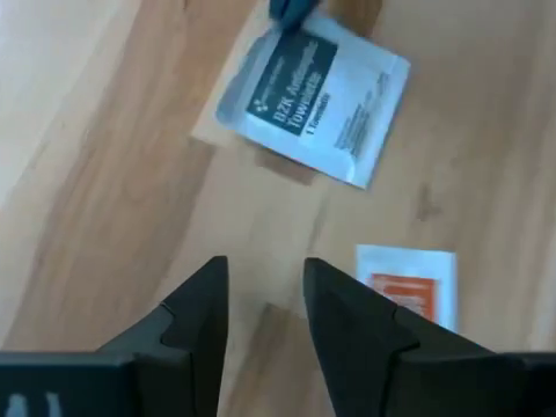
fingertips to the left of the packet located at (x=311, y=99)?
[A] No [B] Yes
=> [B]
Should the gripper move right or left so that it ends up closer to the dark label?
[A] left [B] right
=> [B]
